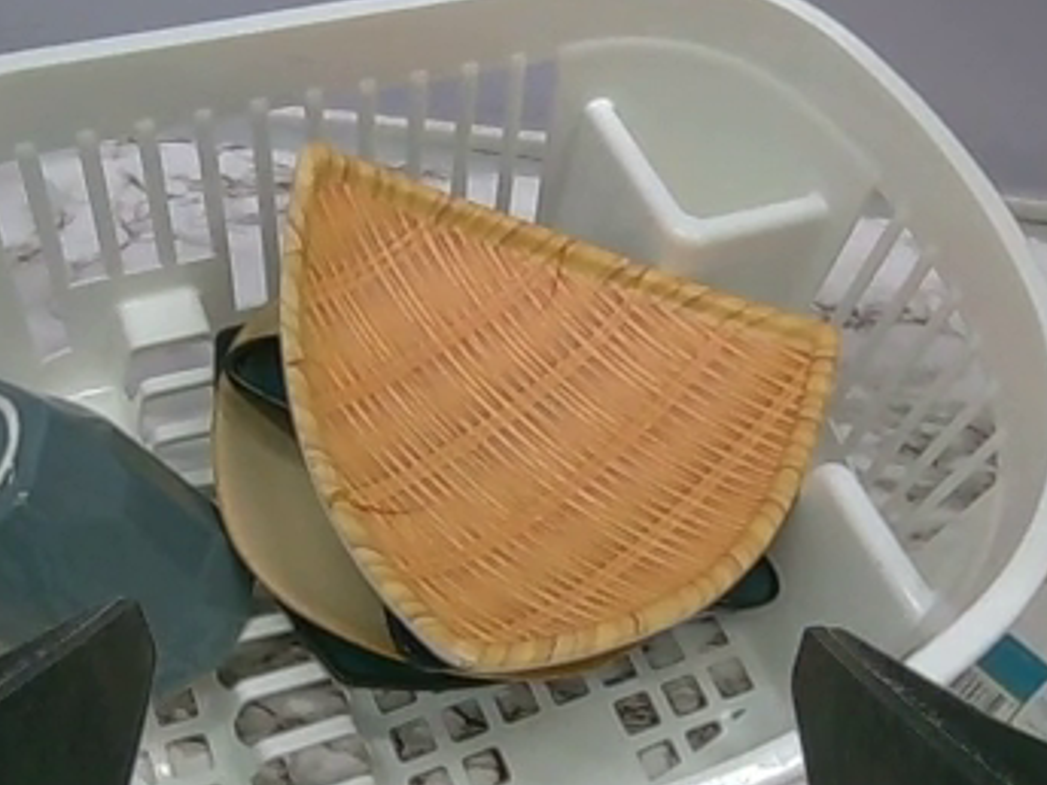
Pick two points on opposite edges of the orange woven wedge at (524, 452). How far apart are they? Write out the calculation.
Actual size ≈ 18.3 cm
Opposite edges: (286, 370), (769, 538)
Size in pixels = √((769 - 286)² + (538 - 370)²) = 511 px
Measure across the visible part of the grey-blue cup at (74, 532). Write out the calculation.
Actual size ≈ 7.5 cm
Opposite edges: (2, 641), (136, 441)
Size in pixels = √((136 - 2)² + (641 - 441)²) = 241 px
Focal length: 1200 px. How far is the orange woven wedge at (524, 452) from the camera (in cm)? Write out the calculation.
Depth = focal length · actual size / size in pixels = 1200 · 18.3 / 511 = 43.0 cm
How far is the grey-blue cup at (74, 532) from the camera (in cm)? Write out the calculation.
Depth = focal length · actual size / size in pixels = 1200 · 7.5 / 241 = 37.3 cm
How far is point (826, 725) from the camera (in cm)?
13.6
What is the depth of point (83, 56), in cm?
42.0
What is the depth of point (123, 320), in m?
0.501
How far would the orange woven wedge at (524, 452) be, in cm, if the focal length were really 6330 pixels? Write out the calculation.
Depth = focal length · actual size / size in pixels = 6330 · 18.3 / 511 = 226.7 cm
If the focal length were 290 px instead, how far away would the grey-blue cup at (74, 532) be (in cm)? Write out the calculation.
Depth = focal length · actual size / size in pixels = 290 · 7.5 / 241 = 9.0 cm
